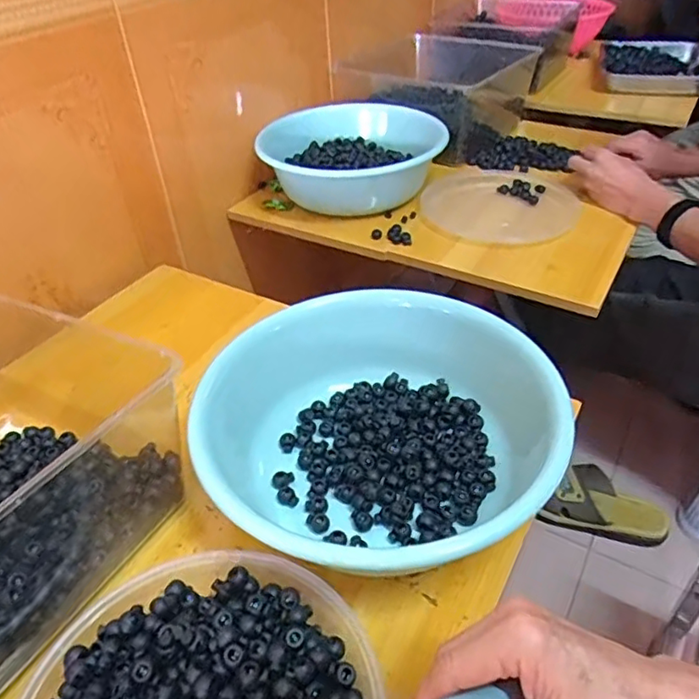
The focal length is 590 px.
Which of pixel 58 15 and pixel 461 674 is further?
pixel 58 15

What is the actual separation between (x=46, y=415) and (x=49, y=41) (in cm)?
40.4

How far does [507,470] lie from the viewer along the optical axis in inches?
20.82

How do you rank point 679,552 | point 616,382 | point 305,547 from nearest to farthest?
point 305,547, point 679,552, point 616,382

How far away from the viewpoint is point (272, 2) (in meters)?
0.912

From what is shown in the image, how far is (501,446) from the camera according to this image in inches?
21.39

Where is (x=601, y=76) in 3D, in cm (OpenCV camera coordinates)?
(50.6, -54.9, 117.8)

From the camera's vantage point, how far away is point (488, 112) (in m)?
1.114

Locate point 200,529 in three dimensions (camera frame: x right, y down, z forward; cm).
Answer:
(-12.9, 15.6, 50.8)

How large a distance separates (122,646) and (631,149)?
95.0 centimetres

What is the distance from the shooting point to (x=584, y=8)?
1.272 m

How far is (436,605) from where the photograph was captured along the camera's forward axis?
0.439 meters

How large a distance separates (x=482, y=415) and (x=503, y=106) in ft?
2.591

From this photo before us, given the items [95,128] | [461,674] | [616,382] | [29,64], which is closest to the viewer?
[461,674]

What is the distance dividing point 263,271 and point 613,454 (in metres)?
0.832

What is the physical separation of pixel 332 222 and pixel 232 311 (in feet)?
0.802

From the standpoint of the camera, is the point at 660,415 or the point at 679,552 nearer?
the point at 679,552

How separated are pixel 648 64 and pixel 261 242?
0.926 meters

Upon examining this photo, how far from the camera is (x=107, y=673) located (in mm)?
385

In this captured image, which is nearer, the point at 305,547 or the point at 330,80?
the point at 305,547

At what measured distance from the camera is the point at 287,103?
3.342ft

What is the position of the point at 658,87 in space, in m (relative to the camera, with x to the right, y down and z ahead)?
(0.609, -0.515, 1.152)

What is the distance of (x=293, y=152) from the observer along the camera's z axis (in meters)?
0.998
